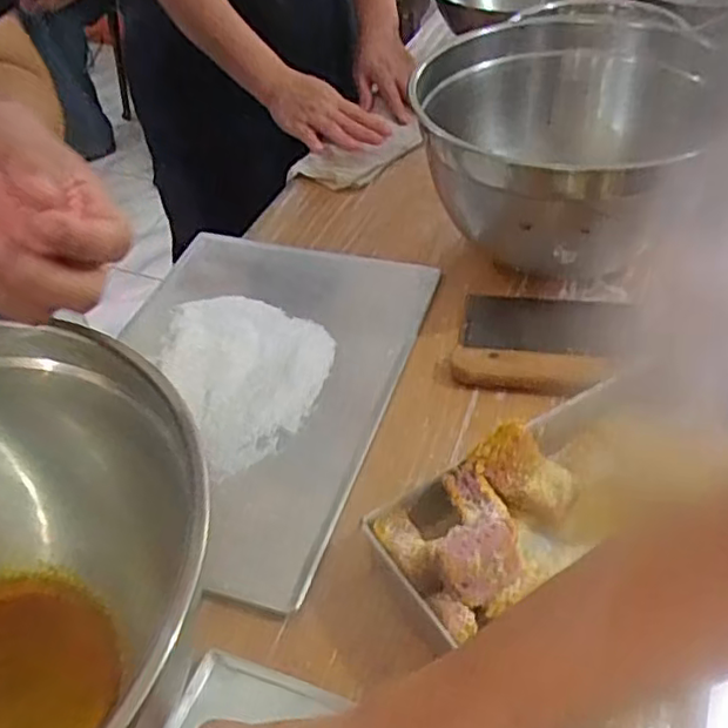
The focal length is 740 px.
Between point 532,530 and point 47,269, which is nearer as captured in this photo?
point 47,269

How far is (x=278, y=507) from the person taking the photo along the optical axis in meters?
0.52

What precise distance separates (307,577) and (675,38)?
23.10 inches

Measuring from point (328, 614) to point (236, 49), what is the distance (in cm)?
70.0

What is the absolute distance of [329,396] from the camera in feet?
1.95

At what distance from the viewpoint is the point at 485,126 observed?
2.399ft

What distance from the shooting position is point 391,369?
0.62 m

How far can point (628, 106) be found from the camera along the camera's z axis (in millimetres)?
735

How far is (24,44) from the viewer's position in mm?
516

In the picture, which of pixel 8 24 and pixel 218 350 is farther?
pixel 218 350

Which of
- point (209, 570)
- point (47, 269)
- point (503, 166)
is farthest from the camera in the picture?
point (503, 166)

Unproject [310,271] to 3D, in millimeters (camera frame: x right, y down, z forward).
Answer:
(-52, -90, 717)

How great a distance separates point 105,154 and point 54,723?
2529mm

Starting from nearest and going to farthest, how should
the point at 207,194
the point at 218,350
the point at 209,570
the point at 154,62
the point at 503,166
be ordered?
1. the point at 209,570
2. the point at 503,166
3. the point at 218,350
4. the point at 154,62
5. the point at 207,194

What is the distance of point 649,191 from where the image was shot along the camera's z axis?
538mm

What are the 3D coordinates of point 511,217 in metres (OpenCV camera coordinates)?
(0.115, -0.114, 0.574)

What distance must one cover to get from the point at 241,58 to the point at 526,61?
351mm

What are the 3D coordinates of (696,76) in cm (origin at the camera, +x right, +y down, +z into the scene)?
(31.3, -27.0, 69.3)

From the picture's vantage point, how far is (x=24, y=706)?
0.43m

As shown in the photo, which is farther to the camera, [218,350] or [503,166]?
[218,350]

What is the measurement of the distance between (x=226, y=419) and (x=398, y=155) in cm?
45.0

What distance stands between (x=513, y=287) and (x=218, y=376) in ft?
0.90

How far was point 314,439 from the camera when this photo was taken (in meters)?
0.56
